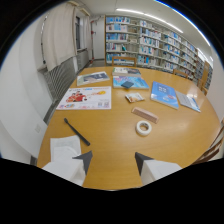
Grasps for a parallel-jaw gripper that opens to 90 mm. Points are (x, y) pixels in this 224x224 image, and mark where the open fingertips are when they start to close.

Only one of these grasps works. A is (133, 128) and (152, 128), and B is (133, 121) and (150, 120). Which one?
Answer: A

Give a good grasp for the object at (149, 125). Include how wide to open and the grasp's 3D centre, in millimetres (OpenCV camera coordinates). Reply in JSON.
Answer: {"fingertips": [[134, 124], [152, 132]], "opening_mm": 86, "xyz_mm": [131, 66, 345]}

